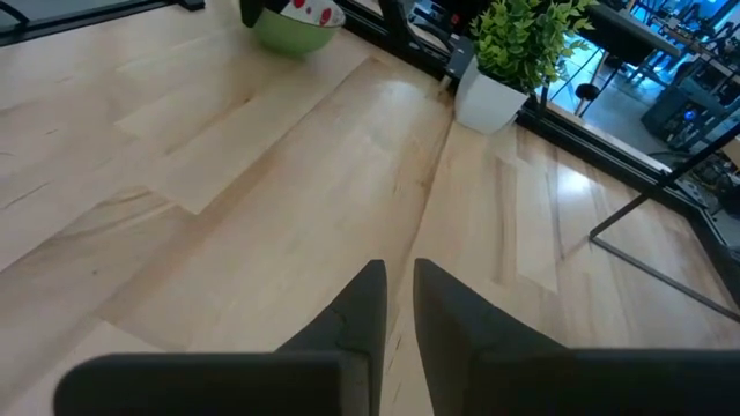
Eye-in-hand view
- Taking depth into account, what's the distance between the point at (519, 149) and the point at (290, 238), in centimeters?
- approximately 36.0 cm
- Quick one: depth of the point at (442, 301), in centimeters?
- approximately 7.9 cm
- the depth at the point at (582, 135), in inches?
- approximately 22.2 in
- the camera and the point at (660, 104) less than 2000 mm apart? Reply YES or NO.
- NO
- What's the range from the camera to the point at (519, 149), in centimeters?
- approximately 48.9 cm
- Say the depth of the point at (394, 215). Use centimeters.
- approximately 30.6 cm
